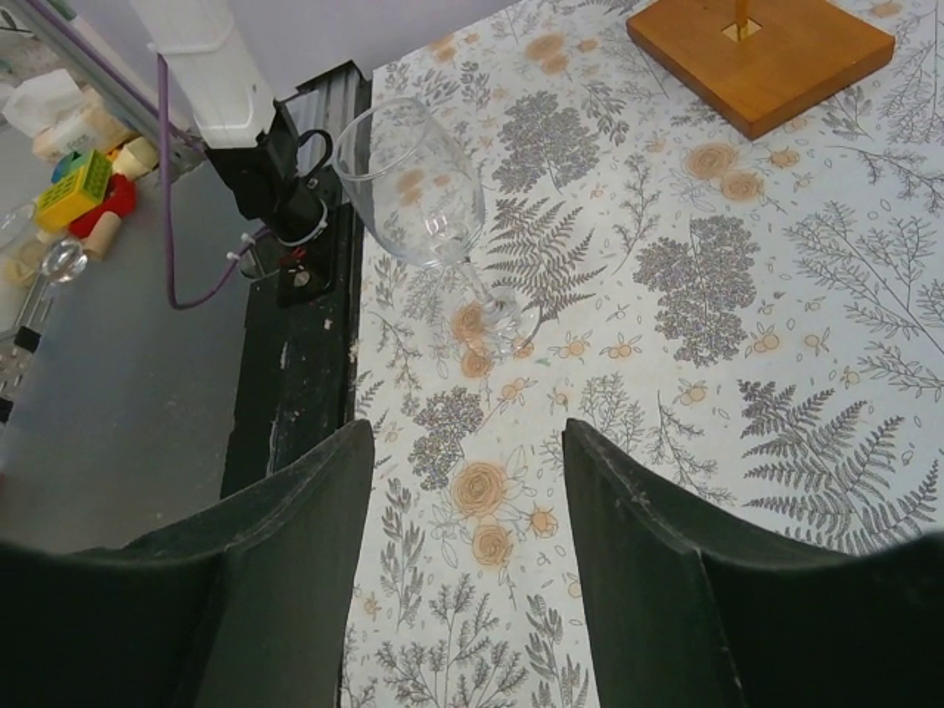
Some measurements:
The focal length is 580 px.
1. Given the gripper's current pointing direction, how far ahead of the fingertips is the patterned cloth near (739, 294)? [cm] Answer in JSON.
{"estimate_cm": 21.9}
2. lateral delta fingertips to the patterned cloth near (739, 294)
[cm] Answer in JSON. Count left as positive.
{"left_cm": -19.0}
